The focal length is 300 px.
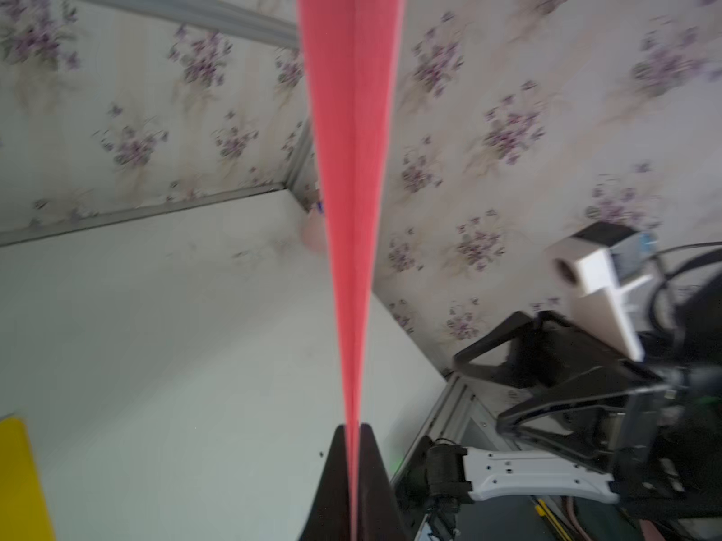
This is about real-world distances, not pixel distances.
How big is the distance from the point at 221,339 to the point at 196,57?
48.4 centimetres

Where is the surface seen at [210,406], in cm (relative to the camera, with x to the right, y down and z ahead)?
(-25.0, 21.1, 50.0)

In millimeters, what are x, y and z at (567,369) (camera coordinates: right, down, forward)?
(176, 78, 263)

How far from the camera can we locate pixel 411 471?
0.60m

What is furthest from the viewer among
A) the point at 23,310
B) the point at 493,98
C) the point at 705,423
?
the point at 493,98

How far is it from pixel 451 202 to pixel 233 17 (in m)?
0.55

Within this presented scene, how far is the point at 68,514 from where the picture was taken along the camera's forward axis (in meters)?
0.36

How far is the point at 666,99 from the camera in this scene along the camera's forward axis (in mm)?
484

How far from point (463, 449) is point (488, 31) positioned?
727 mm

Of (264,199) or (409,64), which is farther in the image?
(264,199)

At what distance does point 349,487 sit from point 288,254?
0.74m

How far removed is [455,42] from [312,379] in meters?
0.71

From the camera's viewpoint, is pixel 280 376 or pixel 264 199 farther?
pixel 264 199

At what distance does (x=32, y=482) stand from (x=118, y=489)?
9.0 cm

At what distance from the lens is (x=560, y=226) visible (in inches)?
24.30

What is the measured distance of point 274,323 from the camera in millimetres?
651

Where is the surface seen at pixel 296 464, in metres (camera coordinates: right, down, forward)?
(-0.111, 0.309, 0.520)

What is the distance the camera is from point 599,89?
0.52 meters

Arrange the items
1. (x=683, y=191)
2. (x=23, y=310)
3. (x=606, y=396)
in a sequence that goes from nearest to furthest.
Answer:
(x=606, y=396) → (x=23, y=310) → (x=683, y=191)

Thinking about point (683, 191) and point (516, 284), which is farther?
point (516, 284)

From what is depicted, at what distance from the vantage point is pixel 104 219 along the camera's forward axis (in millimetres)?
597

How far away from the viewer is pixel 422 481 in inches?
22.02

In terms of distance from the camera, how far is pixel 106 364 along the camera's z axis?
0.46 meters
